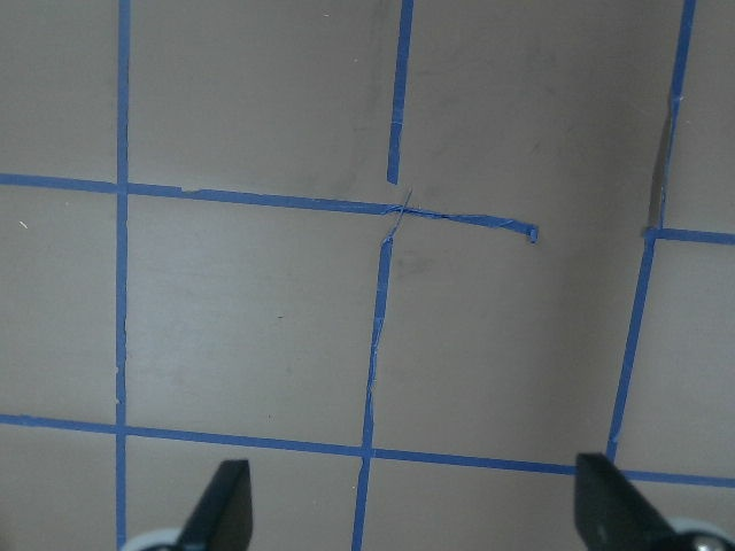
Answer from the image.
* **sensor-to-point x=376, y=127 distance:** 47.0 cm
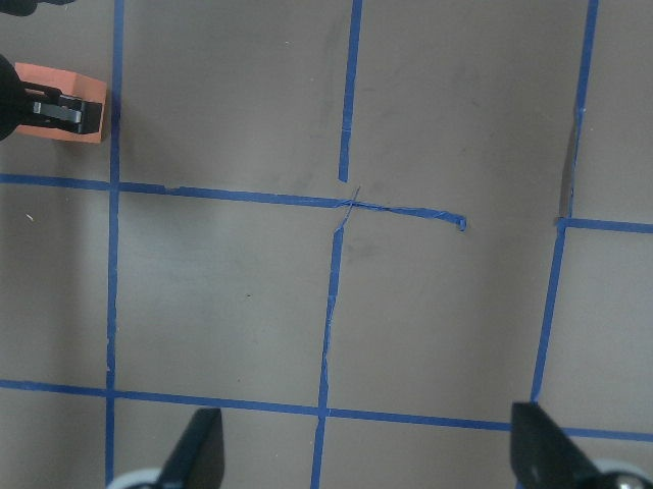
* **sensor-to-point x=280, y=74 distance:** 49.0 cm
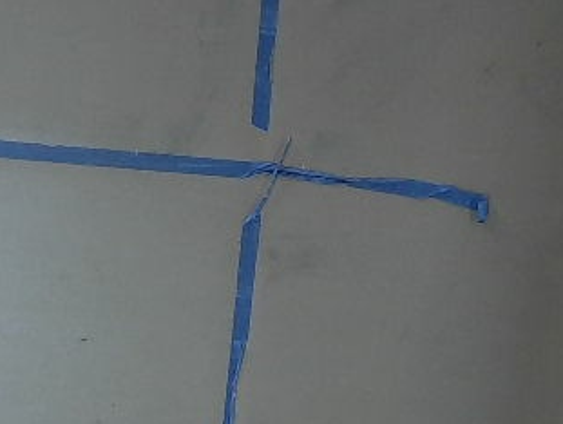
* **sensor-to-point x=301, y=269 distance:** 49.3 cm
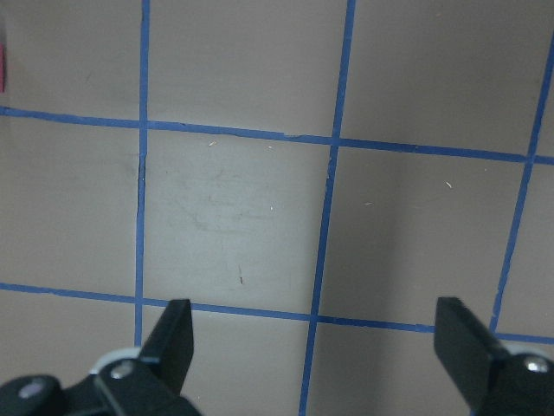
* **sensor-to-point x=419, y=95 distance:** 48.5 cm
